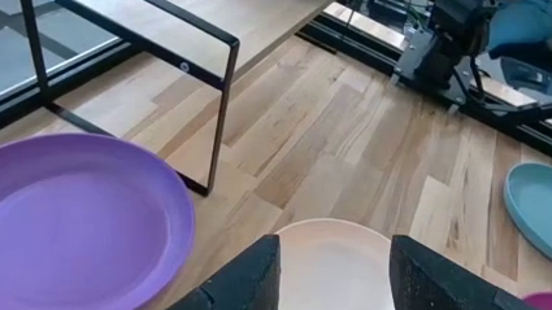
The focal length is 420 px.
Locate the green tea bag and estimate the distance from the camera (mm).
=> no green tea bag in this image
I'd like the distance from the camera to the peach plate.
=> about 371 mm
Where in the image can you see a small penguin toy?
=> no small penguin toy visible
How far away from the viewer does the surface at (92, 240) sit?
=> about 363 mm
